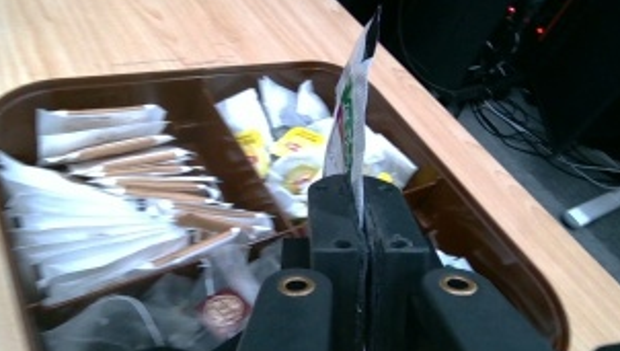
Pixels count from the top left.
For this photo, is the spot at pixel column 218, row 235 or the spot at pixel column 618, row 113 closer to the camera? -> the spot at pixel column 218, row 235
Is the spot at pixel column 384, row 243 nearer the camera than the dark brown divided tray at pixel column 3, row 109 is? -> yes
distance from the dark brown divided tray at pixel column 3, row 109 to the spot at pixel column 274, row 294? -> about 22 centimetres
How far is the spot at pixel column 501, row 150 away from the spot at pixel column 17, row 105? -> about 177 centimetres
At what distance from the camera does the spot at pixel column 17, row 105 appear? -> about 23 centimetres
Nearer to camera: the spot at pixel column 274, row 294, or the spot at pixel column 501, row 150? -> the spot at pixel column 274, row 294
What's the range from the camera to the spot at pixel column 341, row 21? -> about 55 centimetres
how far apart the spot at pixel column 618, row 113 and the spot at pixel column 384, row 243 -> about 209 centimetres
